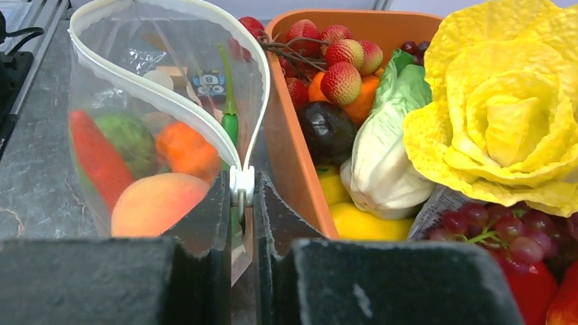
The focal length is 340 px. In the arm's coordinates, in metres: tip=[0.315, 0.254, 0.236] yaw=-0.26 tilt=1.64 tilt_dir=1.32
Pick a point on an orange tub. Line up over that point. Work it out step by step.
Orange tub: pixel (384, 27)
Spot straight below the gripper: (216, 322)
Error right in the image ~ 0.190 m
Error up in the image ~ 0.311 m
Image right, in the arm's axes = (cos(yaw), sin(yaw)) = (cos(-0.26), sin(-0.26)) = (0.966, -0.257)
Image up, in the arm's axes = (-sin(yaw), cos(yaw)) = (0.257, 0.966)
Move = error right * image right + error up * image up = 0.190 * (0.966, -0.257) + 0.311 * (0.257, 0.966) = (0.263, 0.252) m
New position = tip + move = (0.315, 0.254) + (0.263, 0.252) = (0.578, 0.506) m
Distance to move = sqrt(0.263**2 + 0.252**2) = 0.364 m
Lined up to begin with (within 0.02 m)? 0.364 >= 0.02, so no
